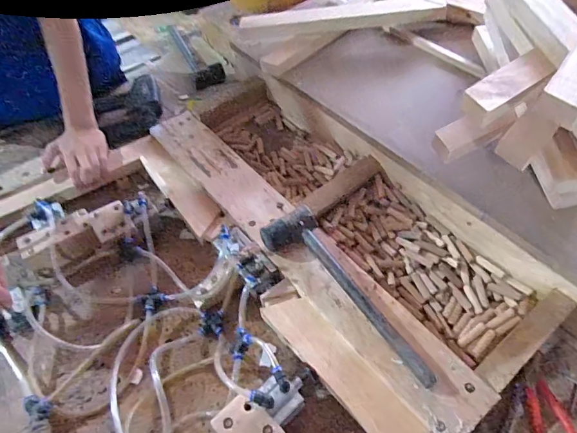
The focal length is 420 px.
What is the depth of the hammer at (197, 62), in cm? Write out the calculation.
Edge pixels: (172, 26), (205, 89)
Actual size across the line of sight ≈ 19.8 cm
Apparent size = √((205 - 172)² + (89 - 26)²) = 71 px
Depth = focal length · actual size / apparent size = 420 · 19.8 / 71 = 117.1 cm
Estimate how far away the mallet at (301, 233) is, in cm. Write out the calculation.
Edge pixels: (293, 210), (428, 388)
Actual size across the line of sight ≈ 32.9 cm
Apparent size = √((428 - 293)² + (388 - 210)²) = 223 px
Depth = focal length · actual size / apparent size = 420 · 32.9 / 223 = 62.0 cm
